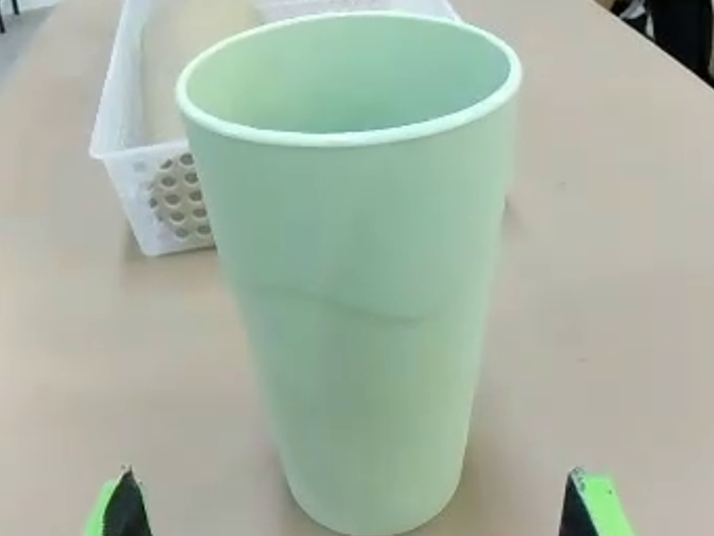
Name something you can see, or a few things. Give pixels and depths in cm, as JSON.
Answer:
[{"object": "green tumbler", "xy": [352, 287], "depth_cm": 18.3}, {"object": "basket", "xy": [153, 155], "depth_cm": 35.0}]

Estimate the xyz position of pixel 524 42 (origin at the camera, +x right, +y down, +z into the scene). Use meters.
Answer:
(0.145, -0.195, 0.629)

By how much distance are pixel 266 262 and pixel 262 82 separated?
2.50 inches

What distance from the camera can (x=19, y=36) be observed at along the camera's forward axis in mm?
3412

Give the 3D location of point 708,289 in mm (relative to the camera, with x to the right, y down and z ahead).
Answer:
(175, 11, 352)

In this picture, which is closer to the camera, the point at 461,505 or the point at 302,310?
the point at 302,310

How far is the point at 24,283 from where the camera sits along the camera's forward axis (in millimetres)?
389

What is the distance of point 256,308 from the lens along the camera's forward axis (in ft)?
0.660

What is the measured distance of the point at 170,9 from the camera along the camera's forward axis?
1.427ft

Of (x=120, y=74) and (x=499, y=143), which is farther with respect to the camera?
(x=120, y=74)

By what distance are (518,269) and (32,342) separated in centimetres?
24.4

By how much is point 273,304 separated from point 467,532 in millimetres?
121

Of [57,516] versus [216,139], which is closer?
[216,139]

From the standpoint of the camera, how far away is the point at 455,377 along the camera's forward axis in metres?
0.220

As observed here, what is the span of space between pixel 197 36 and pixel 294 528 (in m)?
0.282

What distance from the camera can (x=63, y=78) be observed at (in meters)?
0.638

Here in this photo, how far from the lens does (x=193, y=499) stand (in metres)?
0.274

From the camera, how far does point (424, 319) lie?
7.66 inches
